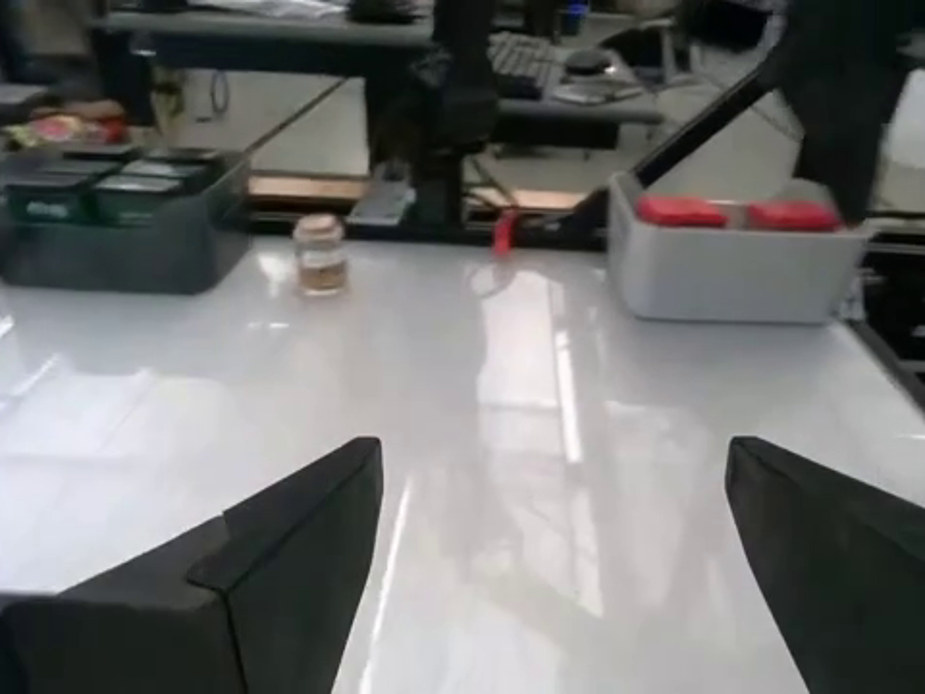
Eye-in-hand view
[request] What does the round tan-lidded spice jar at (x=317, y=230) measure across? I need it in cm. Roughly is fine.
[reply] 4
[request] Longest visible extent of the round tan-lidded spice jar at (x=317, y=230)? I need it in cm. Roughly is fine.
[reply] 6
